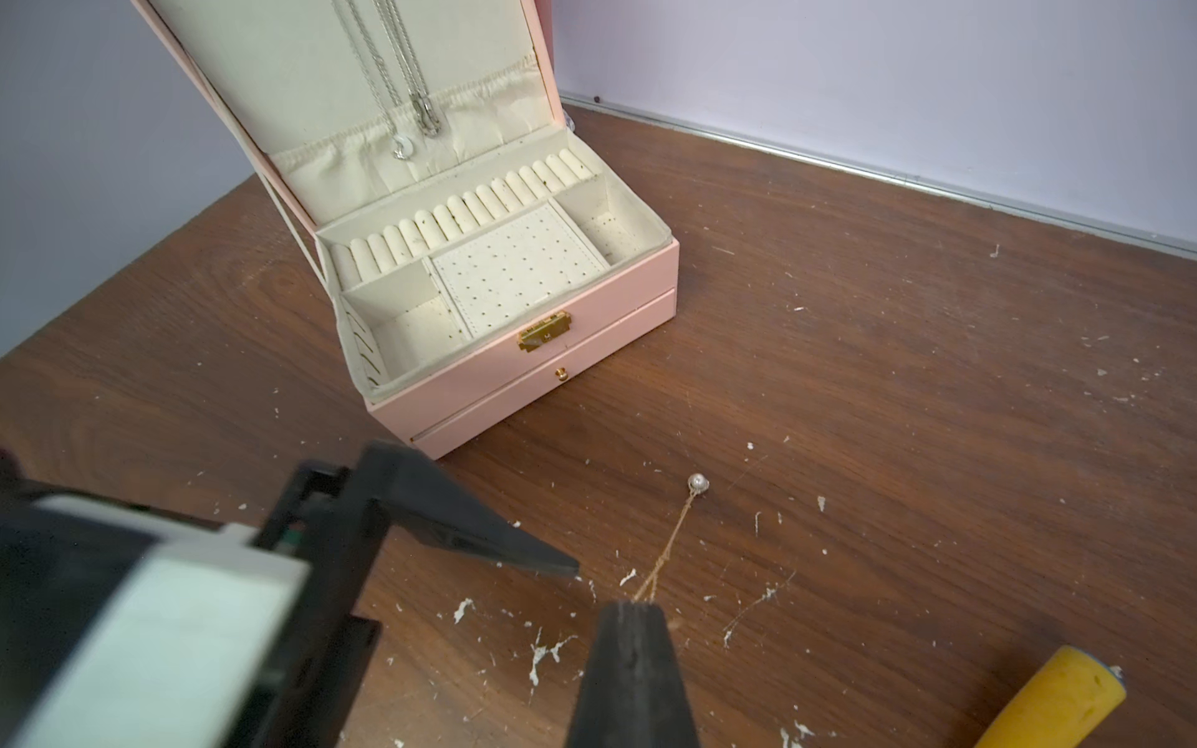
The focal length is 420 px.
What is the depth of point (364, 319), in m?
0.328
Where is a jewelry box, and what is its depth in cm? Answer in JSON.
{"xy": [492, 386], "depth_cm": 30.6}
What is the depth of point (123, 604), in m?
0.066
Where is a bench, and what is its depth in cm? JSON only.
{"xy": [906, 388], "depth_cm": 34.3}
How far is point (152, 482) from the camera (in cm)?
32.5
